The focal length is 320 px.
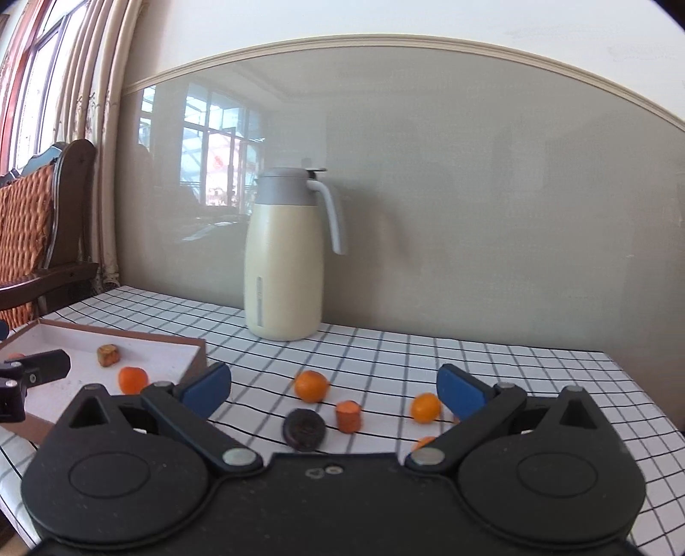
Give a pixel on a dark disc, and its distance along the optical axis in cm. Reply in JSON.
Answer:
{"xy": [304, 429], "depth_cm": 27.7}

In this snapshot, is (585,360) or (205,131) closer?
(585,360)

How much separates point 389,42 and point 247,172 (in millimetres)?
387

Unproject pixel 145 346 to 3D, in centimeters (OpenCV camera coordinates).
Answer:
(-26.2, 7.6, 38.4)

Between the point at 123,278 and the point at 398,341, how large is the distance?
0.752m

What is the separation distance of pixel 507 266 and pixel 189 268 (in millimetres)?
673

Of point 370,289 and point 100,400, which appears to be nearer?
point 100,400

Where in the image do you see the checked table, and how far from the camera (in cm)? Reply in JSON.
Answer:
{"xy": [514, 372], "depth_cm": 42.7}

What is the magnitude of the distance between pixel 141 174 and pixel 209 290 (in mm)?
364

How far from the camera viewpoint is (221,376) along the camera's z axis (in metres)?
0.116

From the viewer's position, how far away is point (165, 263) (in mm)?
706

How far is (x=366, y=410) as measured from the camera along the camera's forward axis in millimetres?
348

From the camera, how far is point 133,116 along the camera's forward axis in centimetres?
63.4

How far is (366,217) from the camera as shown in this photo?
0.561 metres

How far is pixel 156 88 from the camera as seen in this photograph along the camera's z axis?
599mm

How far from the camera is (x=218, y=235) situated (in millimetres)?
650

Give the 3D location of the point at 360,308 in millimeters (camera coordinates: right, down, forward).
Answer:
(50, 32, 604)

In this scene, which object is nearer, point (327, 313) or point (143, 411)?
point (143, 411)

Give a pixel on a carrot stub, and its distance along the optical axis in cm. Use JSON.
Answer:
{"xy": [348, 416], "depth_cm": 30.5}

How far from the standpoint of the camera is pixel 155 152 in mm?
643
